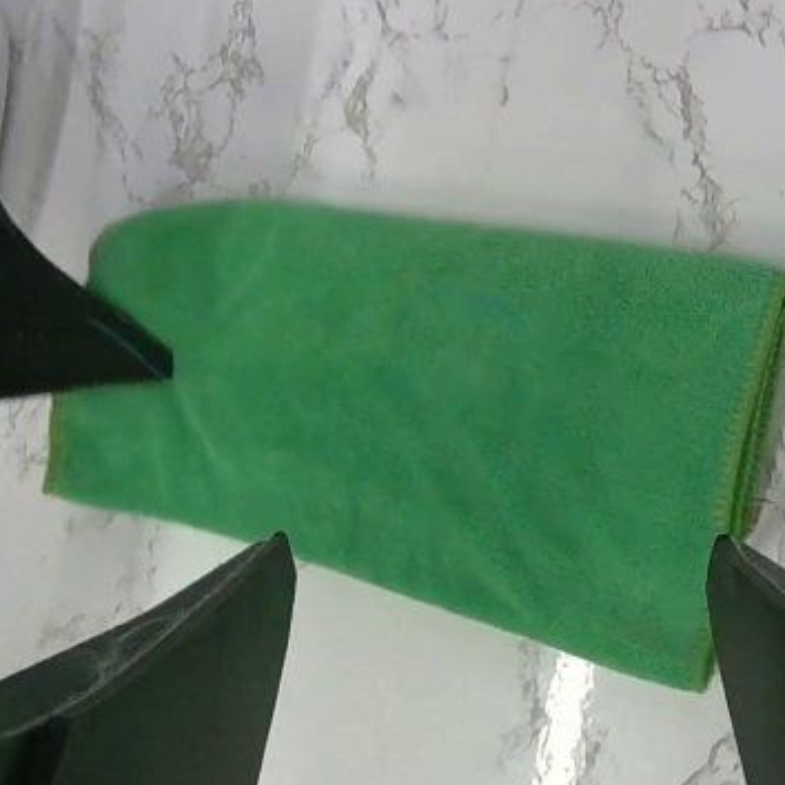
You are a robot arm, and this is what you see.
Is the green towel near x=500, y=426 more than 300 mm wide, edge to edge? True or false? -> False
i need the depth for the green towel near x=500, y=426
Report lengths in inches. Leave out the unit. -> 12.8
